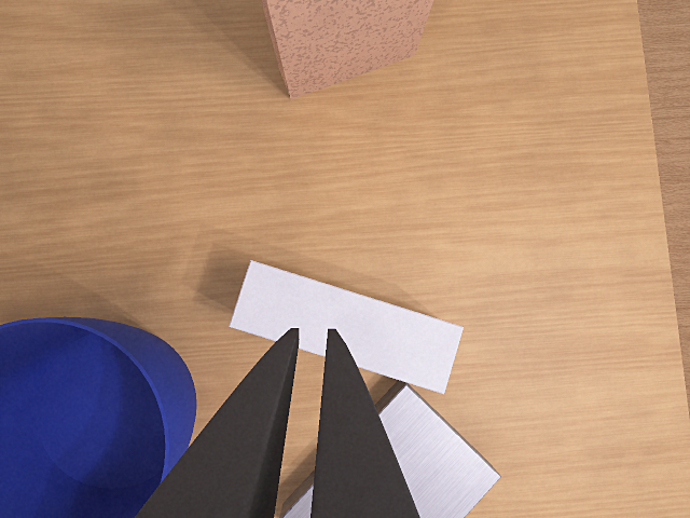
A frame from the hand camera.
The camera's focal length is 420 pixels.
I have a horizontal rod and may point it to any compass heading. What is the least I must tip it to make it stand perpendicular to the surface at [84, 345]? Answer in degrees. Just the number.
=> 90
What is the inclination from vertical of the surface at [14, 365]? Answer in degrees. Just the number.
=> 11
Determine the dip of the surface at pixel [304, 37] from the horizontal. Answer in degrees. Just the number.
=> 90
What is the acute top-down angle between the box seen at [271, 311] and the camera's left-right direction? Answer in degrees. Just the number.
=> 17
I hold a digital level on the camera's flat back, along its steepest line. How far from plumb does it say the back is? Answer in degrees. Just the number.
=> 86
